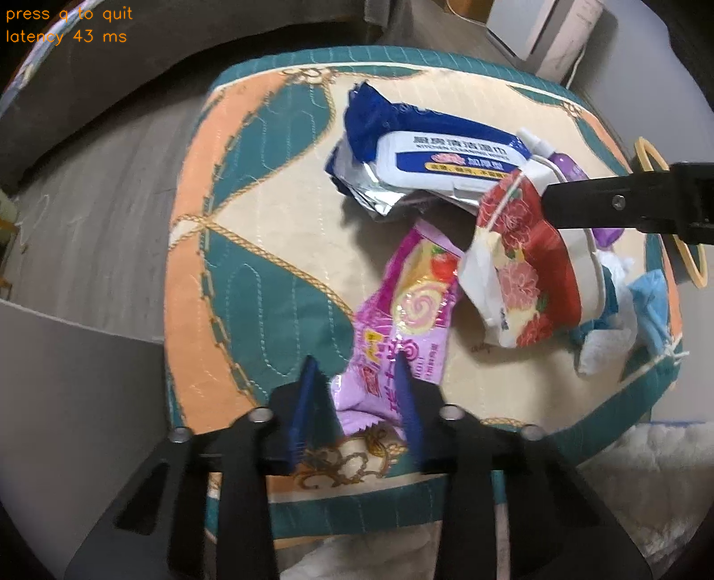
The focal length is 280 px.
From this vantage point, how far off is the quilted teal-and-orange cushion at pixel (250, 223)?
approx. 15.3 centimetres
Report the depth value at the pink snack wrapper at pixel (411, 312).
approx. 13.0 centimetres
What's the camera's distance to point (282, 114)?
approx. 17.8 centimetres
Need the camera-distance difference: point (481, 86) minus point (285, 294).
approx. 5.9 centimetres
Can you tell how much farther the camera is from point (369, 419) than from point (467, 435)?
approx. 4.8 centimetres
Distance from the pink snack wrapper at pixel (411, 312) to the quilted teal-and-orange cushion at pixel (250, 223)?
approx. 10.6 centimetres
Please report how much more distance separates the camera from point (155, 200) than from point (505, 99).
approx. 21.2 centimetres
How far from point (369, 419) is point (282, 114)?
approx. 21.8 centimetres
